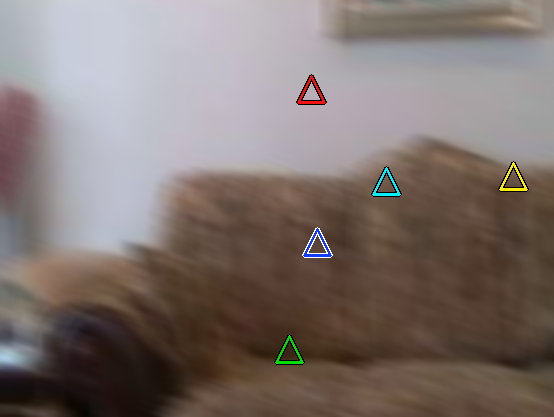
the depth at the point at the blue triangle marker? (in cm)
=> 227 centimetres
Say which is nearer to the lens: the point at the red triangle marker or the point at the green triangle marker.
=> The point at the green triangle marker
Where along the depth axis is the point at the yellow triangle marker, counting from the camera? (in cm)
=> 222 centimetres
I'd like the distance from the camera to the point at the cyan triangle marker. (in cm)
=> 228 centimetres
